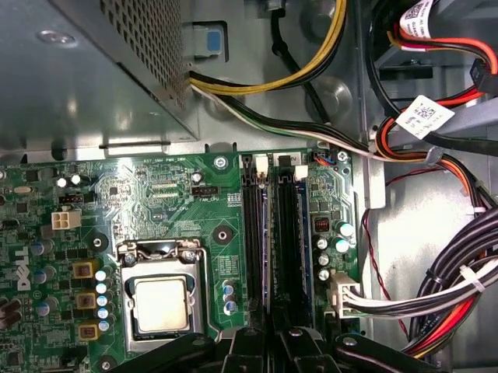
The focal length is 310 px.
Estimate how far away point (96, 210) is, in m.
0.185
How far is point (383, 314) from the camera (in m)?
0.149
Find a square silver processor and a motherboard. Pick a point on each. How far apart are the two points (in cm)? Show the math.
Square silver processor: pixel (161, 307), depth ≈ 18.0 cm
Motherboard: pixel (130, 254), depth ≈ 18.3 cm
Offset in the image plane ≈ 3.6 cm
Depth offset = 18.3 - 18.0 = 0.3 cm
Distance = sqrt(offset in the image plane^2 + depth offset^2) = sqrt(3.6^2 + 0.3^2) = 3.6 cm
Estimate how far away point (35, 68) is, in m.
0.069
